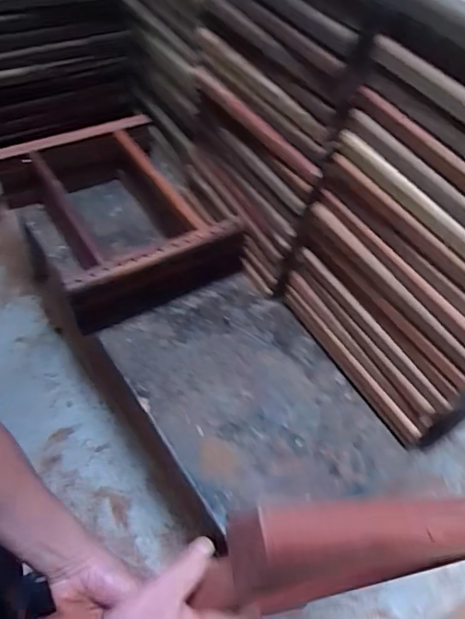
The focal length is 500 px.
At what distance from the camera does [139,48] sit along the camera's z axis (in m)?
1.01

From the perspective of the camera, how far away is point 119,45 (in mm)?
999

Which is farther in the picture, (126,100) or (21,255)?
(21,255)

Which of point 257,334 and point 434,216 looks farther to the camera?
point 257,334

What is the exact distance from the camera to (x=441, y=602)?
126.9 centimetres

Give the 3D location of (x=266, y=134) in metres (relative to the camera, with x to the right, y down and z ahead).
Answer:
(0.052, -0.269, 0.778)

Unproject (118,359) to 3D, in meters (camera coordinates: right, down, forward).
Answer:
(-0.191, 0.083, 0.833)

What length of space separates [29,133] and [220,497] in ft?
2.52

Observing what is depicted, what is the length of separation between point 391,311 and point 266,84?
14.83 inches

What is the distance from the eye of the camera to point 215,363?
2.771 ft

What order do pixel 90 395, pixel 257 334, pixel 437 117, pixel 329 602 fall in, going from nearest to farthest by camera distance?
pixel 437 117, pixel 257 334, pixel 329 602, pixel 90 395

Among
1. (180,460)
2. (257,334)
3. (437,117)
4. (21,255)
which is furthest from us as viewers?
(21,255)

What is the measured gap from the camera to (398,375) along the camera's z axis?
0.75 meters

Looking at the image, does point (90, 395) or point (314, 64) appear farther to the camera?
point (90, 395)

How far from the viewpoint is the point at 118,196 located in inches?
41.92

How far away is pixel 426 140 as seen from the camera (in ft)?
1.99

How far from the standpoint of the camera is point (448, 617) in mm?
1239

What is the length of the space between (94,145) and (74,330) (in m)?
0.74

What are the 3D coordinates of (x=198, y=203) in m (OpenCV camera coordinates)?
(-0.073, -0.225, 1.068)

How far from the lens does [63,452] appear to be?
57.18 inches

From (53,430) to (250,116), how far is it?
1118 millimetres

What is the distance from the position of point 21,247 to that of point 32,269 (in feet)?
0.34

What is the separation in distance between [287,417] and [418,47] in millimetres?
529
